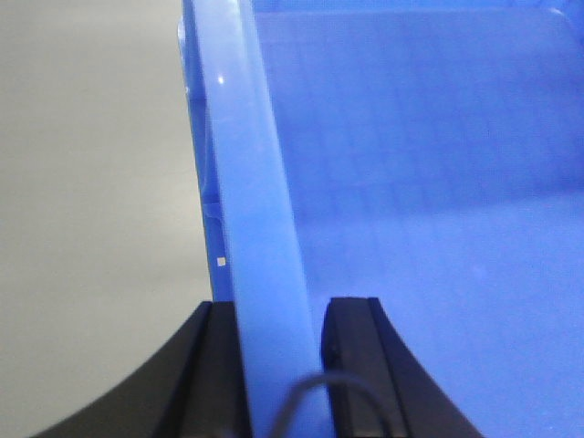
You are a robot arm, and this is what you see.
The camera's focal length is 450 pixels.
measured distance pixel (558,349) to pixel (365,145) (metres): 0.17
camera range to pixel (238,332) (metres): 0.09
camera-to-blue bin at (251,182) distance (metres): 0.11
pixel (558,349) depth value (metres): 0.28
pixel (365,145) range from camera (metres): 0.30
pixel (568,260) depth value (metres): 0.31
pixel (550,356) camera distance (metres): 0.28
